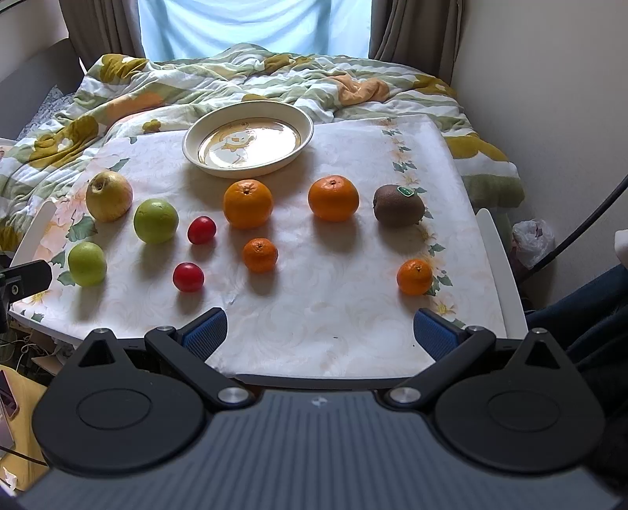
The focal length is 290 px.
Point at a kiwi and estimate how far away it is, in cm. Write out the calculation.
Position in the image: (397, 206)
Opposite edges: (399, 186), (399, 226)
Size in pixels = 226 − 186 = 40 px
Physical size ≈ 4.6 cm
Depth = focal length × physical size / size in pixels = 290 × 4.6 / 40 = 33.4 cm
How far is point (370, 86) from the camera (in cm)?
90.6
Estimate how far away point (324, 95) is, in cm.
81.1
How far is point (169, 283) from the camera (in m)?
0.281
